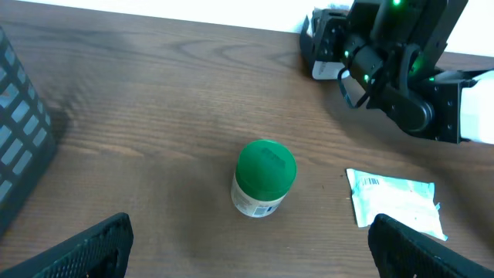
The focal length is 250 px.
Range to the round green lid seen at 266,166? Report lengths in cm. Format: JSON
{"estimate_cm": 27.0}
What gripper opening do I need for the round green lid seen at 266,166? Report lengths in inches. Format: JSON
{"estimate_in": 2.5}
